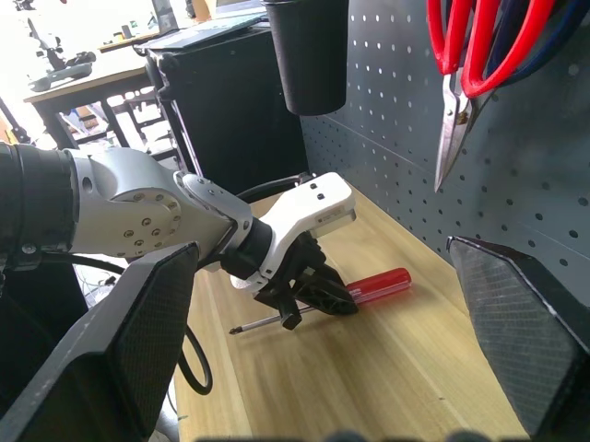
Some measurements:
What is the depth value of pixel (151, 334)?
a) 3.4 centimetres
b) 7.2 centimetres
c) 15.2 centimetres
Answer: b
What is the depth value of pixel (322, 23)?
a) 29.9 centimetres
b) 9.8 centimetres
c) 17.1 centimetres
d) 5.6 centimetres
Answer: a
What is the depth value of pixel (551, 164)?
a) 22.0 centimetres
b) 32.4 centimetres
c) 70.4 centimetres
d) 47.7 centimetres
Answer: a
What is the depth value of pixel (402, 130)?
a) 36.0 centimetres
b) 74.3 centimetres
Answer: a
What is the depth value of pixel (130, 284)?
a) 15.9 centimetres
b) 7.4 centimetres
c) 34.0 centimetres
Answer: b
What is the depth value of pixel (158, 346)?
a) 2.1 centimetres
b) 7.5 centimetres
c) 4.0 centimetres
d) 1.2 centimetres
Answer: b
